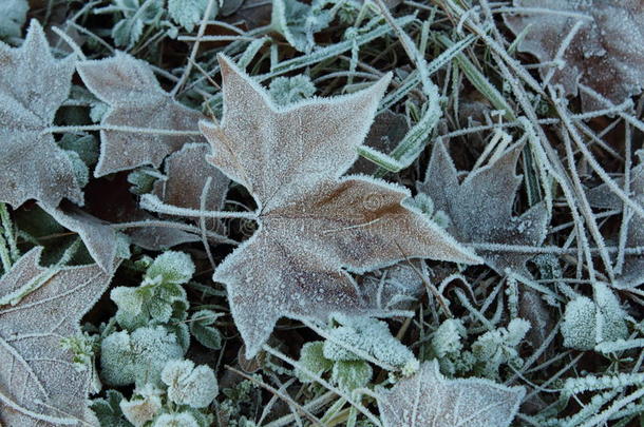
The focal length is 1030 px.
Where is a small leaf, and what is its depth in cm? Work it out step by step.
Position in the image: (206, 329)
Opposite edges: (197, 311), (215, 349)
Apparent size = sqrt((215 - 197)**2 + (349 - 311)**2) = 42 px
Actual size ~ 2.0 cm
Depth = focal length * actual size / apparent size = 1030 * 2.0 / 42 = 49.0 cm
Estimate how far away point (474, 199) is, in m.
0.502
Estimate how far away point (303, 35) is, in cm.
52.9
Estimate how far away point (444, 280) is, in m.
0.484
